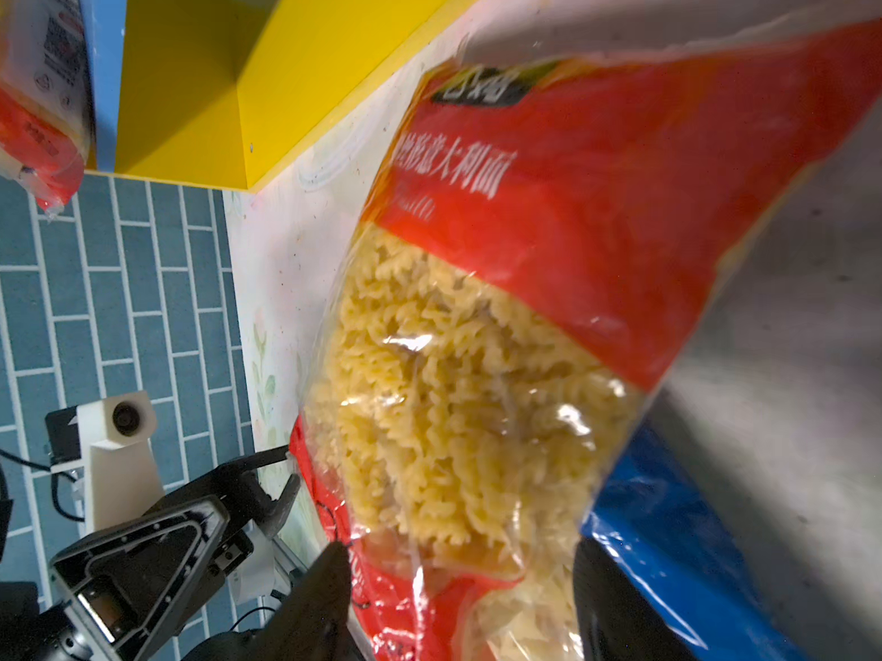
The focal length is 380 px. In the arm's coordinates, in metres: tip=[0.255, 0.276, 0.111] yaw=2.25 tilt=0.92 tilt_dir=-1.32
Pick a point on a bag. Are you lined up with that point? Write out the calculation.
Bag: pixel (579, 185)
Spot straight below the gripper: (633, 447)
Error right in the image ~ 0.007 m, ignoring height (the point only appears left of the landing spot because of the viewpoint)
Error up in the image ~ 0.087 m
Image right, in the arm's axes = (cos(yaw), sin(yaw)) = (cos(2.25), sin(2.25)) = (-0.628, 0.778)
Image up, in the arm's axes = (-sin(yaw), cos(yaw)) = (-0.778, -0.628)
Move = error right * image right + error up * image up = 0.007 * (-0.628, 0.778) + 0.087 * (-0.778, -0.628) = (-0.072, -0.049) m
Target = tip + move = (0.255, 0.276) + (-0.072, -0.049) = (0.183, 0.227) m
Distance to move = sqrt((-0.072)**2 + (-0.049)**2) = 0.087 m
Lined up (within 0.02 m)? 0.087 >= 0.02, so no
